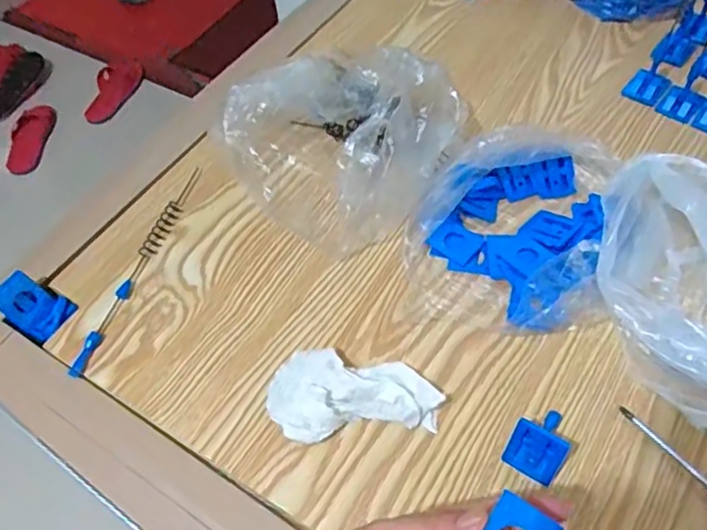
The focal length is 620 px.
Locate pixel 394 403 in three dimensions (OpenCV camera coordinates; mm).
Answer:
(28, 96, 428)

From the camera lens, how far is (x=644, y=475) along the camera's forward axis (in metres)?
0.409

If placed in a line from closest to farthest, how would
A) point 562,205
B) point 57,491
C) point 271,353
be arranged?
point 271,353
point 562,205
point 57,491

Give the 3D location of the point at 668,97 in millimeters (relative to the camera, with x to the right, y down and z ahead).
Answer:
(310, -165, 603)

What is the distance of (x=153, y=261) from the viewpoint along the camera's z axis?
21.35 inches

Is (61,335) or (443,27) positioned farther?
(443,27)

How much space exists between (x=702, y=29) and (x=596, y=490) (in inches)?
19.95

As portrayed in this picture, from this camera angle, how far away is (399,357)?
473mm

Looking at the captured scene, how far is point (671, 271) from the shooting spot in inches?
18.32

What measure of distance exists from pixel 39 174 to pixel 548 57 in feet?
5.743

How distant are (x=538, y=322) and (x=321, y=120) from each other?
0.291 m

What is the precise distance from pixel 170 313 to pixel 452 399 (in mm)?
238

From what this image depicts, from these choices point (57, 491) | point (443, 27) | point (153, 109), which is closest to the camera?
point (443, 27)

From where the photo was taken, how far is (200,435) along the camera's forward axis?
0.449 metres

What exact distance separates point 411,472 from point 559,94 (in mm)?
416

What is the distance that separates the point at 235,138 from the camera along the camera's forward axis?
55.4 cm

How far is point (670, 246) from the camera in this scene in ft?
1.571

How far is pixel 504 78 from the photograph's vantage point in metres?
0.648

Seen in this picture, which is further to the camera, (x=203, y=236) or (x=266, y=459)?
(x=203, y=236)

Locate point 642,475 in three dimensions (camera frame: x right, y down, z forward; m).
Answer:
(0.193, 0.141, 0.409)

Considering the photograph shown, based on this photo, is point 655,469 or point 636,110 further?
point 636,110

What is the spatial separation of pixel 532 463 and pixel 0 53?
7.687 ft

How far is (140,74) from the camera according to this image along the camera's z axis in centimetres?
203.3
